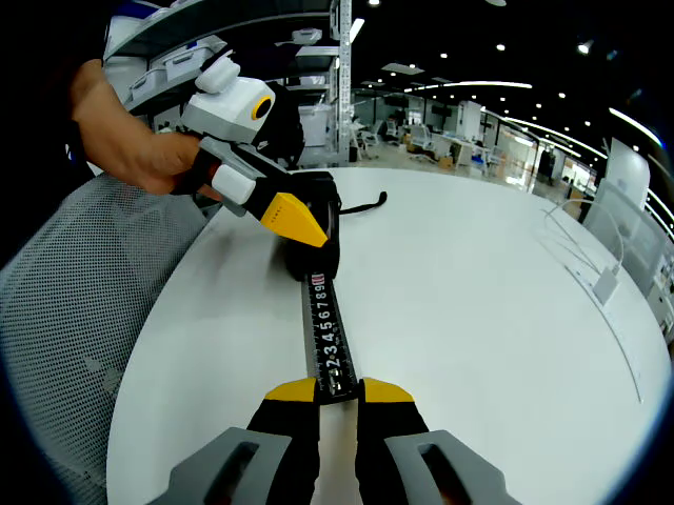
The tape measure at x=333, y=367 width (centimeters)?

2.2 centimeters.

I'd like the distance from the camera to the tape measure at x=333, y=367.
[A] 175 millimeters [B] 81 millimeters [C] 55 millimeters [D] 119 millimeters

D

